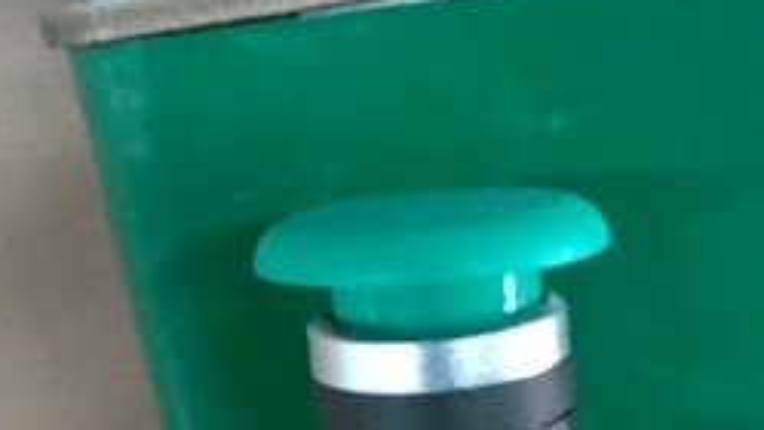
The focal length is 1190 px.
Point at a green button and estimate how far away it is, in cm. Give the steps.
Position in the image: (434, 262)
Opposite edges: (259, 274), (596, 253)
Size in pixels = sqrt((596 - 259)^2 + (274 - 253)^2) = 338 px
Actual size ≈ 3.6 cm
Depth = focal length * actual size / size in pixels = 1190 * 3.6 / 338 = 12.7 cm
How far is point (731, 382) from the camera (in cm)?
17.2
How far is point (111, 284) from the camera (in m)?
0.223
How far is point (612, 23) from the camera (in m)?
0.157
